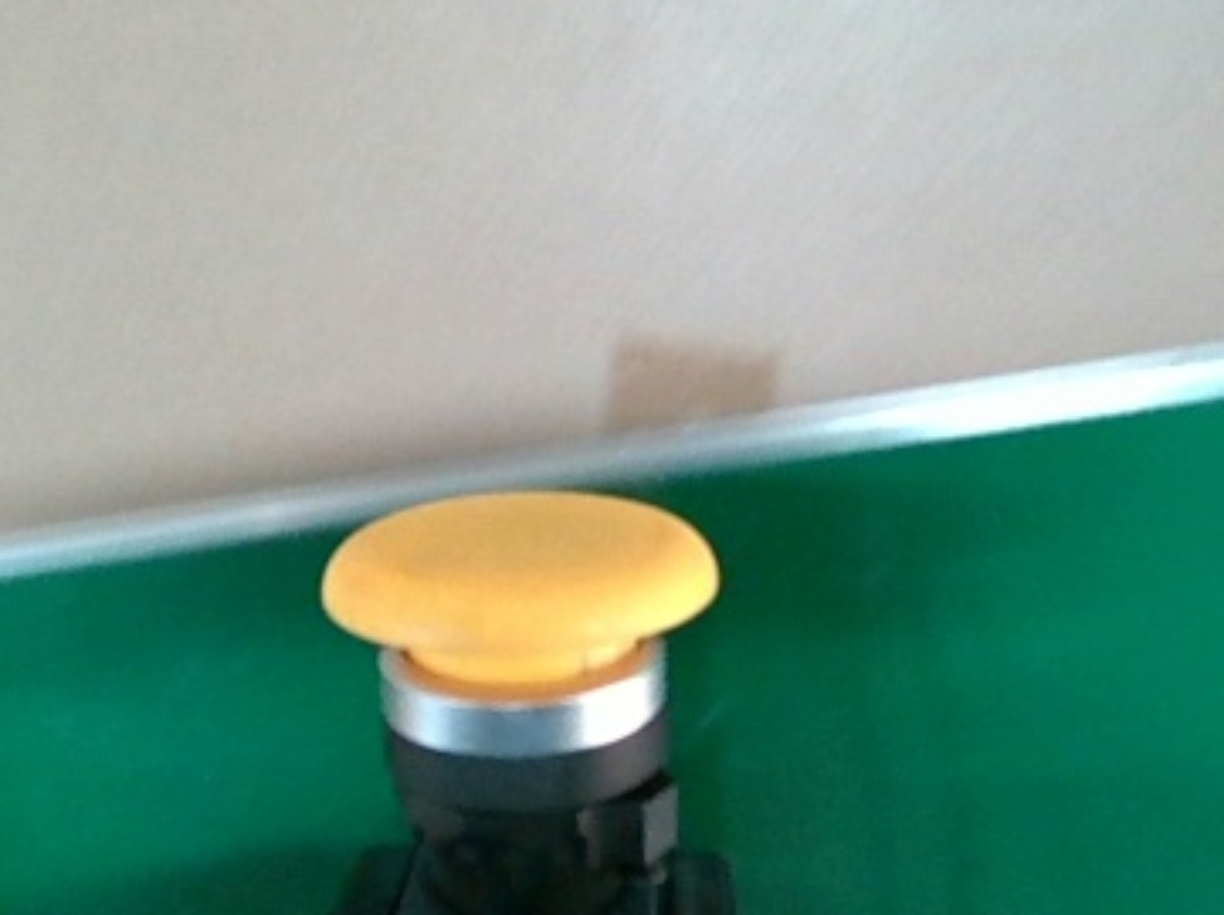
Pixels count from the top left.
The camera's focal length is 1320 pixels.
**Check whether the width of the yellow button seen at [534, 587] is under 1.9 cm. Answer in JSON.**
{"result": false}

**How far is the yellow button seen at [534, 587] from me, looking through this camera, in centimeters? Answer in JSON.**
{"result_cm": 12.7}

